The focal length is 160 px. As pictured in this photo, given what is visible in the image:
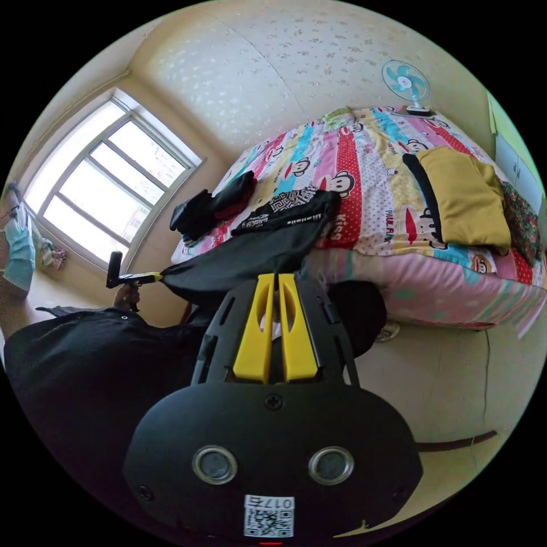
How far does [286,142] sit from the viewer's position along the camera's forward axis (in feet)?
3.47

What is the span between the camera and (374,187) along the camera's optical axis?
453 millimetres

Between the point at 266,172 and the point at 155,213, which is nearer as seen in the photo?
the point at 266,172

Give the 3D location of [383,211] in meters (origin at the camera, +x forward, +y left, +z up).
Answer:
(0.395, -0.335, 0.207)

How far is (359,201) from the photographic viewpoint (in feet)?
1.50

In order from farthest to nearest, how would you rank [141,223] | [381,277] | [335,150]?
1. [141,223]
2. [335,150]
3. [381,277]

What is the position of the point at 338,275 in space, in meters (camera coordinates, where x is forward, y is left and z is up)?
(0.422, -0.179, 0.009)

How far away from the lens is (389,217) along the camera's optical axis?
0.38m

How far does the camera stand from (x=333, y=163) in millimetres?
626

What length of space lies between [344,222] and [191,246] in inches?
36.69

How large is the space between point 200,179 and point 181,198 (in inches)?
13.04

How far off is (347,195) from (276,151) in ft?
3.16

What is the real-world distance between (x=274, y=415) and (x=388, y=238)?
45.0 cm

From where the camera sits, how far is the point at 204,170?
159.0cm

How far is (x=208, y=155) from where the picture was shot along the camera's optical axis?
158.9 centimetres

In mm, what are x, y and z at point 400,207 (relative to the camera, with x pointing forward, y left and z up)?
(369, -385, 217)

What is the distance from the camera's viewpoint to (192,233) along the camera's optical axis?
0.91 meters

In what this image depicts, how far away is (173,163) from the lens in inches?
57.23

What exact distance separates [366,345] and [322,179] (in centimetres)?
66.1

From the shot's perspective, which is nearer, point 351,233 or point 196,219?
point 351,233

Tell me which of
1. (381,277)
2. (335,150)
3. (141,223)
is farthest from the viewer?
(141,223)

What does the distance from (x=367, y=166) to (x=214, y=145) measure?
6.557ft

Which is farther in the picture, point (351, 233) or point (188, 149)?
point (188, 149)
